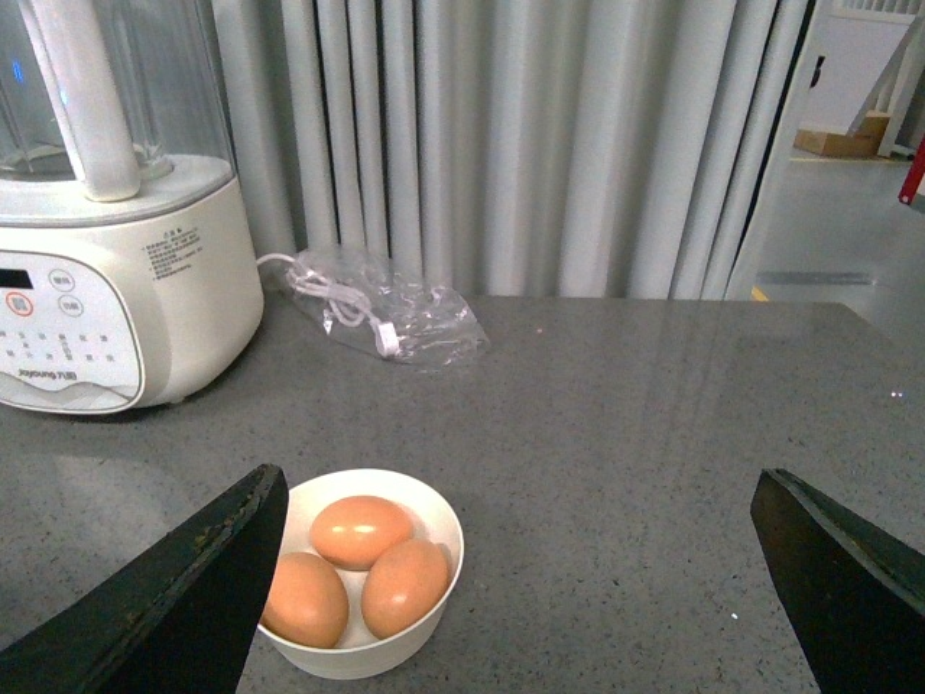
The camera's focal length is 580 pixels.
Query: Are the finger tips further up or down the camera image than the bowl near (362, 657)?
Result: up
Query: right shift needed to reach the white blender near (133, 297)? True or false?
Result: false
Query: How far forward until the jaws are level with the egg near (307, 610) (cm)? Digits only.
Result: 10.3
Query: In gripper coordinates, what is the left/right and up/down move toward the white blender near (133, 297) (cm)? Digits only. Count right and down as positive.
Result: [-24.2, 9.8]
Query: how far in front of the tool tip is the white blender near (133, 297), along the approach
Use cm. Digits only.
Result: 29.3
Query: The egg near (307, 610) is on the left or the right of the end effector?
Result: left
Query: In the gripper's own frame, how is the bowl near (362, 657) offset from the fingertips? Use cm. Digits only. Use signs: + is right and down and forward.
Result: [-5.6, 18.8, 8.5]
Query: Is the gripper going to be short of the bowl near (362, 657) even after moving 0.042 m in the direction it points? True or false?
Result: true
